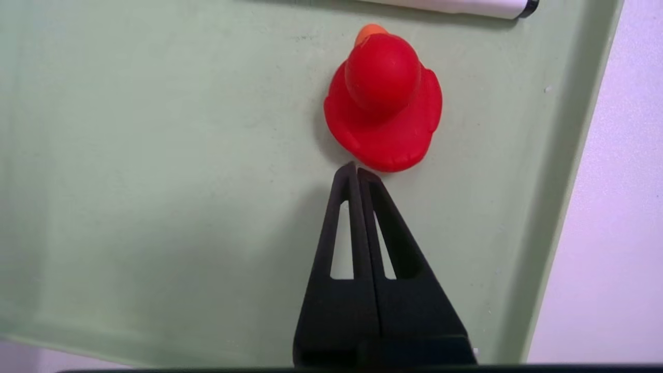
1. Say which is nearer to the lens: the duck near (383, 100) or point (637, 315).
the duck near (383, 100)
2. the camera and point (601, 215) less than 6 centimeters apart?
nope
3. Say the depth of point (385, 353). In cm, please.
6.7 centimeters
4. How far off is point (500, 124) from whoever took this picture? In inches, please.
5.7 inches
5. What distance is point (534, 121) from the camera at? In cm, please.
14.5 centimeters
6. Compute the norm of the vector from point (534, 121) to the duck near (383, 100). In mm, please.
80 millimeters
